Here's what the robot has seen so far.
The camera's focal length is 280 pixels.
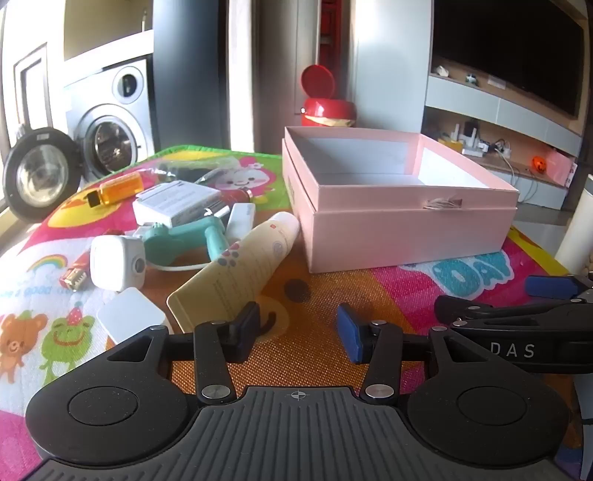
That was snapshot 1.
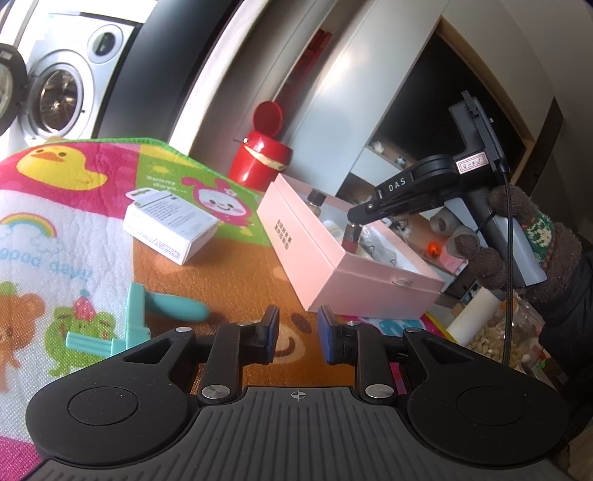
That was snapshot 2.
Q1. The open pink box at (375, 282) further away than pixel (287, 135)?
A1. nope

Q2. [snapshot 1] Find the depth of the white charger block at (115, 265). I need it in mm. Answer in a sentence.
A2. The range from the camera to the white charger block at (115, 265) is 159 millimetres.

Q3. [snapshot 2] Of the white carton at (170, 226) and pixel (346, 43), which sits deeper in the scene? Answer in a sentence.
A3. Between the white carton at (170, 226) and pixel (346, 43), the greater distance from the camera belongs to pixel (346, 43).

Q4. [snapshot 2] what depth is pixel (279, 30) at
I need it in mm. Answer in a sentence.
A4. From where the picture was taken, pixel (279, 30) is about 1080 millimetres away.

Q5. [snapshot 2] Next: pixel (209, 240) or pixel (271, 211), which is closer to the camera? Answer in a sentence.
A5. Looking at pixel (209, 240) and pixel (271, 211), what sits nearer the lens is pixel (209, 240).

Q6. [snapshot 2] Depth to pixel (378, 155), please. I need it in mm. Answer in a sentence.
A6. The picture puts pixel (378, 155) at a depth of 1752 millimetres.

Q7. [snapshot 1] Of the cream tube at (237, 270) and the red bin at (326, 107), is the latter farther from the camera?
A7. yep

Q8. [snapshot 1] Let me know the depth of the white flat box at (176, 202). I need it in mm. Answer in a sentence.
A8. The camera depth at the white flat box at (176, 202) is 243 millimetres.

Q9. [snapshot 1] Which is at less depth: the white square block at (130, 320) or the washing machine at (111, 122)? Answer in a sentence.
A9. Of the two, the white square block at (130, 320) and the washing machine at (111, 122), the one nearest the camera is the white square block.

